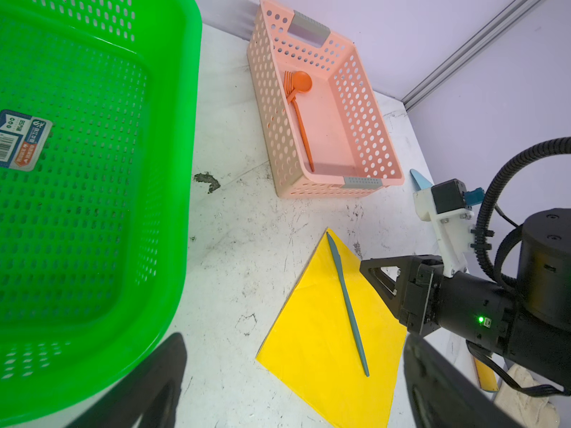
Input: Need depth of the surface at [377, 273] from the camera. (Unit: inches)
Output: roughly 12.0 in
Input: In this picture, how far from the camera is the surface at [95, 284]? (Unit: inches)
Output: roughly 8.8 in
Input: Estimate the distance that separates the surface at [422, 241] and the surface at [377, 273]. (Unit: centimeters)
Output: roughly 25.8 cm
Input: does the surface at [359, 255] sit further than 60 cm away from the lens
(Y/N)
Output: N
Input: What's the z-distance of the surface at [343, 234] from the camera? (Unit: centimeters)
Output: roughly 39.3 cm
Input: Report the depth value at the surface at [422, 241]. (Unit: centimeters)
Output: roughly 49.6 cm
